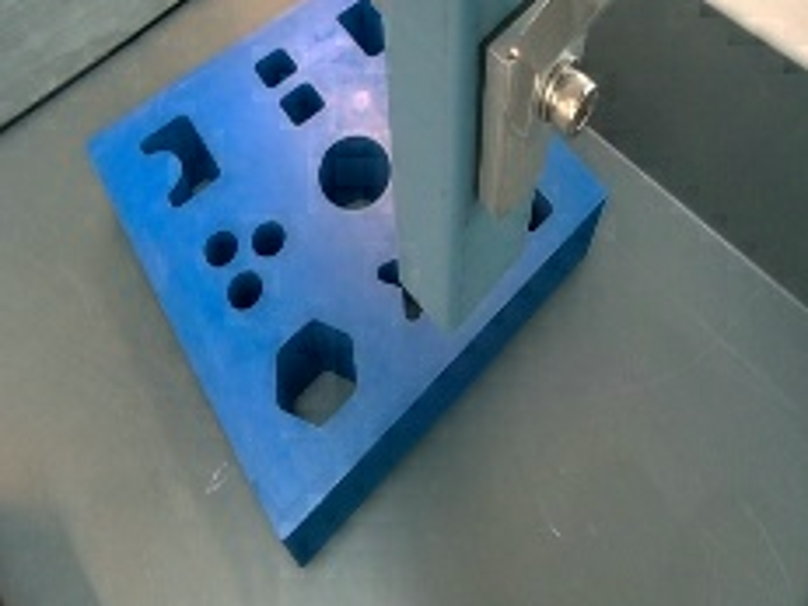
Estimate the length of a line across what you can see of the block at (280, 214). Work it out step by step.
True span ≈ 23.9 cm
Endpoints: (154, 99), (467, 385)
Span in pixels = √((467 - 154)² + (385 - 99)²) = 424 px
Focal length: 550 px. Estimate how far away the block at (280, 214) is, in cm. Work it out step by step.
Distance from the camera = focal length × true span / span in pixels = 550 × 23.9 / 424 = 31.0 cm
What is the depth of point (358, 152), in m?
0.347
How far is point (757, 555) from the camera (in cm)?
29.0
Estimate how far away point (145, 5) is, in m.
0.443
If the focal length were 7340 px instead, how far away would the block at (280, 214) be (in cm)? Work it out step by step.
Distance from the camera = focal length × true span / span in pixels = 7340 × 23.9 / 424 = 413.7 cm
